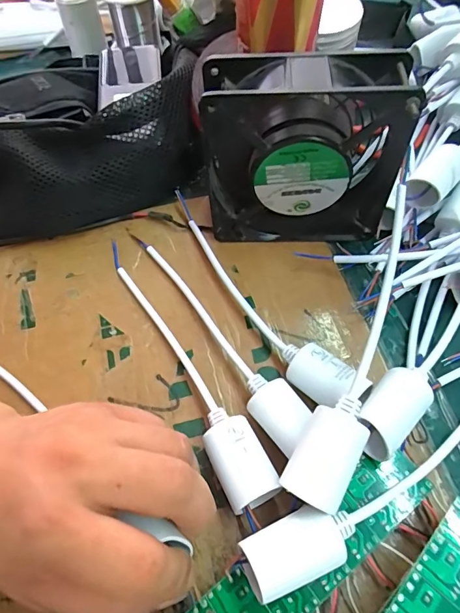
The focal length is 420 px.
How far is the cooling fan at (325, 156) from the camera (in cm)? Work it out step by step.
Edge pixels: (199, 107), (424, 107)
Physical span ~ 14.9 cm
Span in pixels = 424 - 199 = 225 px
Distance from the camera = focal length * physical span / span in pixels = 420 * 14.9 / 225 = 27.8 cm
